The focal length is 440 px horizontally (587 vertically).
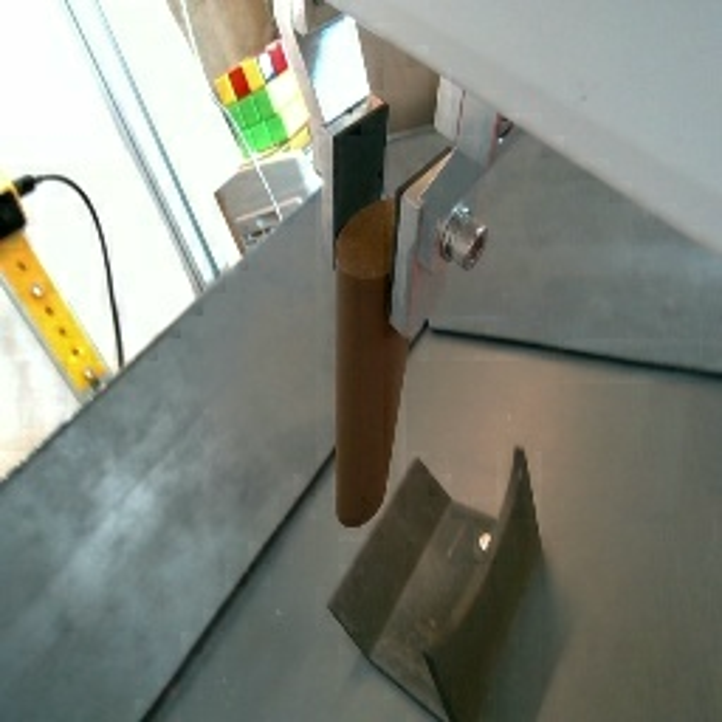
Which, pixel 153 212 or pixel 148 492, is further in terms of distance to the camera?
pixel 153 212

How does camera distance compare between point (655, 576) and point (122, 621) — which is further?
point (122, 621)

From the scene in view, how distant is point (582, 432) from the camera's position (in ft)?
1.229

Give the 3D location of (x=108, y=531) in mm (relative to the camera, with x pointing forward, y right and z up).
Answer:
(398, -222, -114)

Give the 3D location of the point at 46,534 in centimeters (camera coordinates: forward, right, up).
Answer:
(38.6, -27.0, -11.3)

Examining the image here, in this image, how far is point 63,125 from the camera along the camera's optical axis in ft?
1.573

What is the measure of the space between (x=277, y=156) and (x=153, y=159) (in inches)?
26.10

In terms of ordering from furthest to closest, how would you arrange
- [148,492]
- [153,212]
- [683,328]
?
[153,212] → [148,492] → [683,328]

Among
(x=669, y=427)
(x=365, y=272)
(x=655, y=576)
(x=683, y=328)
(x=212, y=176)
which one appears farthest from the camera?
(x=212, y=176)

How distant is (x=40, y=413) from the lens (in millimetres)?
485

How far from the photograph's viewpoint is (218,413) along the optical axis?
462 millimetres

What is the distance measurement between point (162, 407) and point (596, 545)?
39.9 cm

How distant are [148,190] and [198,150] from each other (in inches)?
3.17

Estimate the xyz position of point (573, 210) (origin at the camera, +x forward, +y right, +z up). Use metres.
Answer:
(0.448, 0.226, 0.118)

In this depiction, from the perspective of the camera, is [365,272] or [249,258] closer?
[365,272]

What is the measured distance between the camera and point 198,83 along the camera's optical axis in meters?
0.581

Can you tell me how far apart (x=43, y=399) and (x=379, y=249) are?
1.635 ft

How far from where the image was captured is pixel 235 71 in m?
1.173

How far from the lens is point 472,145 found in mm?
99

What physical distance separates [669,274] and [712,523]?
17.0 cm

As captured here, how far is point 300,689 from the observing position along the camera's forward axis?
32.9 cm

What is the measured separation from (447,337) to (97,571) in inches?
16.09

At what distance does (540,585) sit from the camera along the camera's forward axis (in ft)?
1.012
